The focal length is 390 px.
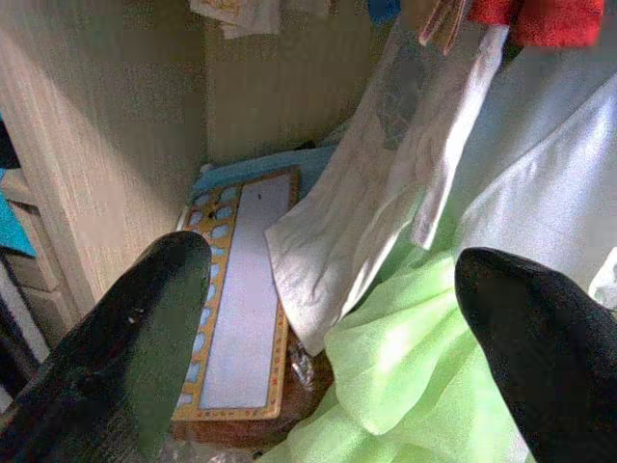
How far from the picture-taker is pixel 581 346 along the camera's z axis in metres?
0.060

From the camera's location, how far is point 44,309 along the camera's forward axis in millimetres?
477

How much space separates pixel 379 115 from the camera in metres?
0.493

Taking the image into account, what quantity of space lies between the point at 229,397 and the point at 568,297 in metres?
0.473

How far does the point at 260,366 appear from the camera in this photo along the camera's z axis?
0.487 metres

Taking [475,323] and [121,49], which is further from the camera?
[121,49]

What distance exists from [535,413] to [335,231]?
471mm

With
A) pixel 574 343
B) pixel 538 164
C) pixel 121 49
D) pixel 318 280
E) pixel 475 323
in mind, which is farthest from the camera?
pixel 318 280

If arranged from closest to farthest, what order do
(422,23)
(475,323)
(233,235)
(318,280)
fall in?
(475,323) → (422,23) → (318,280) → (233,235)

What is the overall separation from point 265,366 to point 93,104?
34.8 cm

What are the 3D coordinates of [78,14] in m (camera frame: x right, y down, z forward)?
(-0.210, -0.196, 0.356)

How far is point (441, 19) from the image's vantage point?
0.170 meters

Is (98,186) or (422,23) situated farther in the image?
(98,186)

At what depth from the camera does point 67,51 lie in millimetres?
353

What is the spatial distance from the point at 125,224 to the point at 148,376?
48.3 cm

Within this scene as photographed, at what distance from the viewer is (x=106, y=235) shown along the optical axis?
0.463 meters

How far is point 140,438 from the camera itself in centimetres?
6.5

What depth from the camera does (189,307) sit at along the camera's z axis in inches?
3.39

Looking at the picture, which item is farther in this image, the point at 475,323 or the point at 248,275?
the point at 248,275

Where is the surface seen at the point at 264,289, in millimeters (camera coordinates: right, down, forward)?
(-64, 83, 553)

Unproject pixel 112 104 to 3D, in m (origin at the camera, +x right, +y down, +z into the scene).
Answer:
(-0.216, -0.137, 0.428)

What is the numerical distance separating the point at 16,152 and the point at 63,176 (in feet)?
0.132
